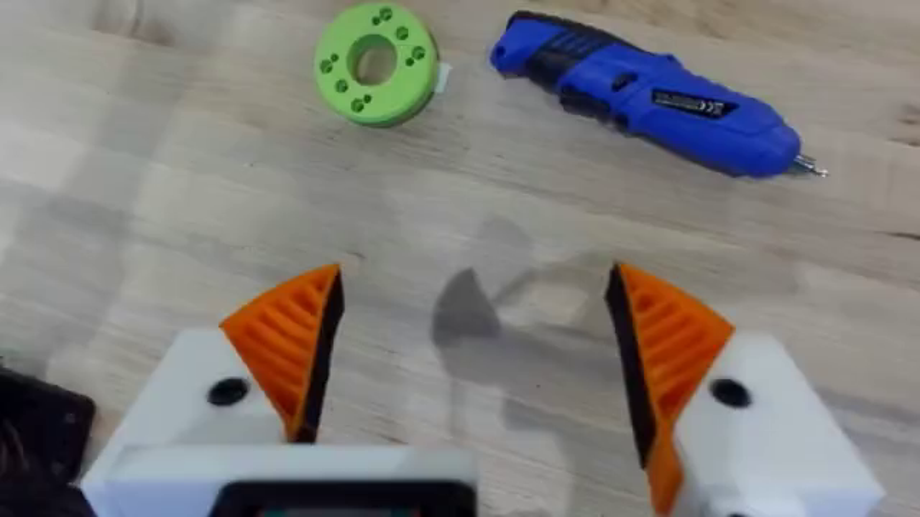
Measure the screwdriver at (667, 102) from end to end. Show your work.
Real span ~ 22.5 cm
Opposite edges: (501, 34), (813, 163)
Span in the image = sqrt((813 - 501)**2 + (163 - 34)**2) = 338 px
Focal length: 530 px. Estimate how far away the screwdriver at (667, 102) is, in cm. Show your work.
Depth = focal length * real span / span in the image = 530 * 22.5 / 338 = 35.3 cm
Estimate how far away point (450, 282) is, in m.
0.39
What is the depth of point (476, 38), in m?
0.39
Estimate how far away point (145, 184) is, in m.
0.42
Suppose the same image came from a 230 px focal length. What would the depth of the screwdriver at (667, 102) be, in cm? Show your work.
Depth = focal length * real span / span in the image = 230 * 22.5 / 338 = 15.3 cm
